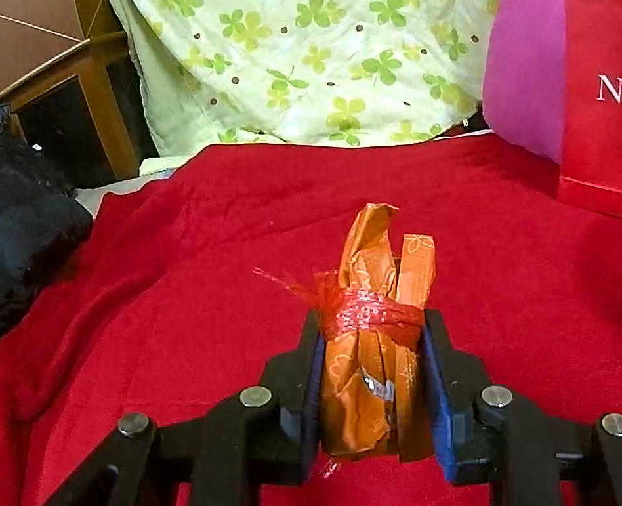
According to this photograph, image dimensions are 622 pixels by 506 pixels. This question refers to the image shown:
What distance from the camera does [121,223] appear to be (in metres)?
0.740

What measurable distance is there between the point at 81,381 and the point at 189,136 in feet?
2.643

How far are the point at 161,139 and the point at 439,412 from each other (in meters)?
1.197

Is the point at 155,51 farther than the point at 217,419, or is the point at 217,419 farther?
the point at 155,51

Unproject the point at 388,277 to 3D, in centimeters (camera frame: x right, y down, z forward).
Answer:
(2.1, 0.7, 11.0)

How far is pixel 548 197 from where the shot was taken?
512 mm

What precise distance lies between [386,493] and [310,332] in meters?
0.248

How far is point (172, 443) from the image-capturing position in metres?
0.077

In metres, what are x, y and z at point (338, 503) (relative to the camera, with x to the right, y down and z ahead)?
(0.015, 0.205, 0.283)

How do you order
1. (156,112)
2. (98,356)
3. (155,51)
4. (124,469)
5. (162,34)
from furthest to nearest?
1. (156,112)
2. (155,51)
3. (162,34)
4. (98,356)
5. (124,469)

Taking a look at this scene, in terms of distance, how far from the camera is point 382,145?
35.64 inches

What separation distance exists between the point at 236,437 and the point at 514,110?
0.739 metres

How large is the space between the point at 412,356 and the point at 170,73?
44.62 inches

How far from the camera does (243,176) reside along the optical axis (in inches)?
29.48

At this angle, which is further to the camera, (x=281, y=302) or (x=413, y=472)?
(x=281, y=302)

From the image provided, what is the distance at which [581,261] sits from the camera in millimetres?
403

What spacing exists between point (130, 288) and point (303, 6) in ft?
2.631

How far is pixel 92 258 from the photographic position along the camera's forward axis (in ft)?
2.242

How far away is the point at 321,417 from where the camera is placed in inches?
3.62

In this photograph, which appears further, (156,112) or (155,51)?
(156,112)

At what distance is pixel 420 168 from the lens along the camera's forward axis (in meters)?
0.712

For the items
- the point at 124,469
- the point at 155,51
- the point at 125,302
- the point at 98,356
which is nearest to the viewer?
the point at 124,469

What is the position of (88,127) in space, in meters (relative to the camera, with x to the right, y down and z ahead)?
(-0.616, -0.318, 0.937)
